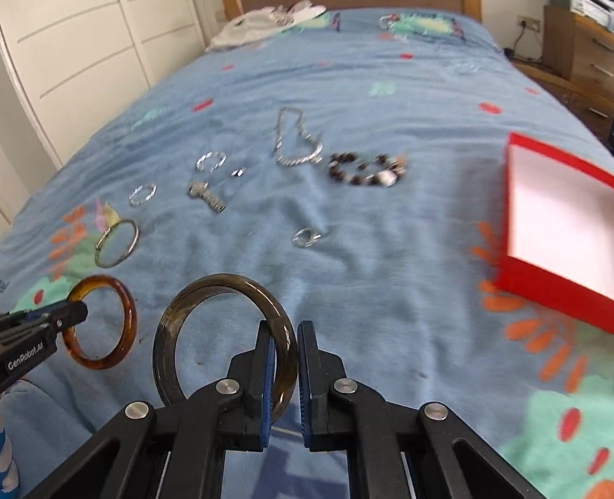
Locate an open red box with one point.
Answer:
(573, 281)

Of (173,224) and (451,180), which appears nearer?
(451,180)

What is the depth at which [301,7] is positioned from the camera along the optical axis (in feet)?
3.569

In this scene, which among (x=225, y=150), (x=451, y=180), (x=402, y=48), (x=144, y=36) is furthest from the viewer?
(x=144, y=36)

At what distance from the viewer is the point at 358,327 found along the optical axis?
7.48 inches

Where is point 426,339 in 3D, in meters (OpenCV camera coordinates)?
(0.079, 0.059, 0.176)

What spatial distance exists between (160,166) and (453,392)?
1.427ft

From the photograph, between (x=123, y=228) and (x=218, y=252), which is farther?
(x=123, y=228)

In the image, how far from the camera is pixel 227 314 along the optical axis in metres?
0.213

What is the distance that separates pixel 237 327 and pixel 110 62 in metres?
1.514

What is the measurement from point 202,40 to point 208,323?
2.204 m

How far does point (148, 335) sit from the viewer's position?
0.692 feet

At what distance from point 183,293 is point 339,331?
0.106 m

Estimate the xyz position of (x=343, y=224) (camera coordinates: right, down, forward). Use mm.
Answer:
(31, -22, 248)

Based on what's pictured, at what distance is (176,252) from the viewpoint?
26.7cm

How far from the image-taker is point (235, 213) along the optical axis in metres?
0.283

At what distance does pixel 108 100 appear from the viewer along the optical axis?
3.372 feet

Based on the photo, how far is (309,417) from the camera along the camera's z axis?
67mm
